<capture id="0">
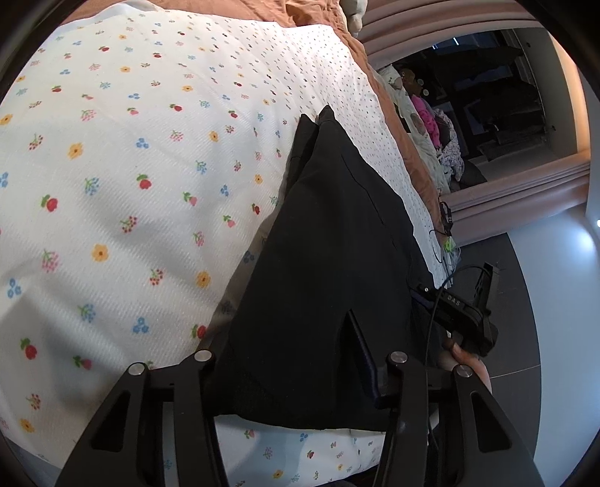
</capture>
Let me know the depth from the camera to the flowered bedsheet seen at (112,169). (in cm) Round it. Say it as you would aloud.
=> seven centimetres
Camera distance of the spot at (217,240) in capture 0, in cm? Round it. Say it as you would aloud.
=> eleven centimetres
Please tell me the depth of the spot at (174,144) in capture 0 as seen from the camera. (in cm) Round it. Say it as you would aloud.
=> ten centimetres
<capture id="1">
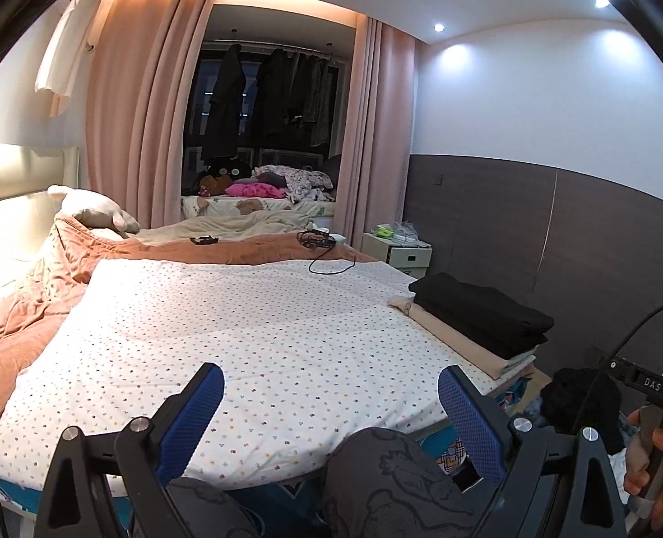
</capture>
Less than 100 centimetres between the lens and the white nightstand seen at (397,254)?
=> no
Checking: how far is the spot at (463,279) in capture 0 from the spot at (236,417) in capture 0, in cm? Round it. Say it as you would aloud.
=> two hundred thirteen centimetres
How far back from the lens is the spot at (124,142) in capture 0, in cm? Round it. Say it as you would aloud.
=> seven centimetres
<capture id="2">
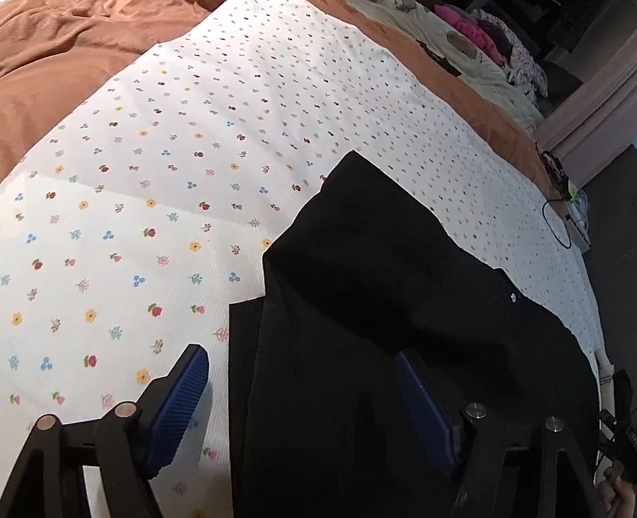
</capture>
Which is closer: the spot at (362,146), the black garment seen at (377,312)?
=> the black garment seen at (377,312)
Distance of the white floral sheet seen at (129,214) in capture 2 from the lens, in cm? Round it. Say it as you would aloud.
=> fifteen centimetres
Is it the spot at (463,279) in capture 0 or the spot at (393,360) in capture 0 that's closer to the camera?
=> the spot at (393,360) in capture 0
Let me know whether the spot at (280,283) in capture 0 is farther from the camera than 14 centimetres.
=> no
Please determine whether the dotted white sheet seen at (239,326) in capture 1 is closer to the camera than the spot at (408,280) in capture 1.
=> yes
